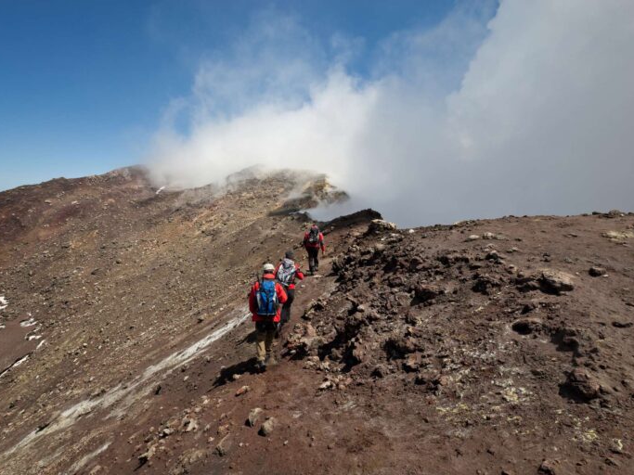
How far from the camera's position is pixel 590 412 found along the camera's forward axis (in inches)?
187

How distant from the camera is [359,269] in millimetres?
12115

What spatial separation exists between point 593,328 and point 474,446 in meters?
3.14

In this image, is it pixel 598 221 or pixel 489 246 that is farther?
pixel 598 221

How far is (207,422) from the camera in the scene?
6.87 metres

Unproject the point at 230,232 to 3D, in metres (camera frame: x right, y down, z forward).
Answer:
(-7.81, -0.45, 32.89)

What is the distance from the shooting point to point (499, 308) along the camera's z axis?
24.2 feet

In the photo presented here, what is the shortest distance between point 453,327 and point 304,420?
3.41m

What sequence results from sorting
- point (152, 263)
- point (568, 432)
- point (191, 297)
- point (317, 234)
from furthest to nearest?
point (152, 263), point (191, 297), point (317, 234), point (568, 432)

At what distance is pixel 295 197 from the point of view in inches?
1504

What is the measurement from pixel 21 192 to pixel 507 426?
6117cm

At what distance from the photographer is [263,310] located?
820cm

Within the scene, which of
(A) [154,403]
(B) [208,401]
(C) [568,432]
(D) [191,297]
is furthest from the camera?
(D) [191,297]

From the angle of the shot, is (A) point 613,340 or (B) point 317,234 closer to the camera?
(A) point 613,340

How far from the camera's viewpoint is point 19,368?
20943mm

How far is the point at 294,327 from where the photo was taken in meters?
10.1

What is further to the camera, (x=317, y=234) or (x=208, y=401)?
(x=317, y=234)

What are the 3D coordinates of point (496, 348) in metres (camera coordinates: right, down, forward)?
(3.14, 1.95, 6.37)

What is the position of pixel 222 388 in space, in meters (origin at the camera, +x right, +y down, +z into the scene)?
(-2.16, 3.45, 8.29)

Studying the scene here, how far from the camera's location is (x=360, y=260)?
12748mm

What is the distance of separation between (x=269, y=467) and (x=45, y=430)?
37.1ft

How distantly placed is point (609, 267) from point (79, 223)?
48.2 m

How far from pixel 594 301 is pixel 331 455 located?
5.56 meters
